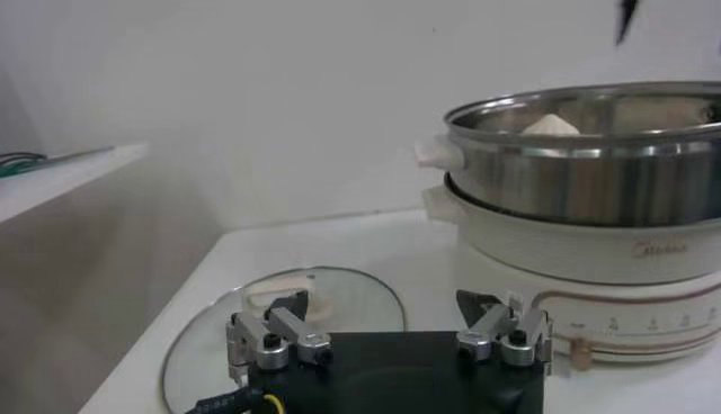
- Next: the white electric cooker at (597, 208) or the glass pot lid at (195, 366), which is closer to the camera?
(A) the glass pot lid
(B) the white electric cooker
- (B)
